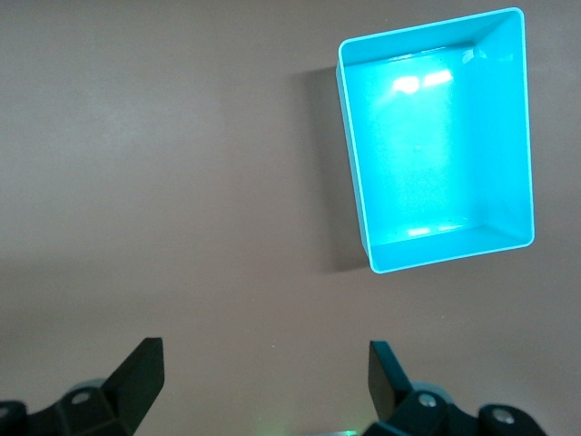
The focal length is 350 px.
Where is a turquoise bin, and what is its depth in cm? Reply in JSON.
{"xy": [436, 154], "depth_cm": 58.3}
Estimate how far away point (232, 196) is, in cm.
59.1
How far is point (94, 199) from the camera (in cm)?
58.7
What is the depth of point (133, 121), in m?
0.564
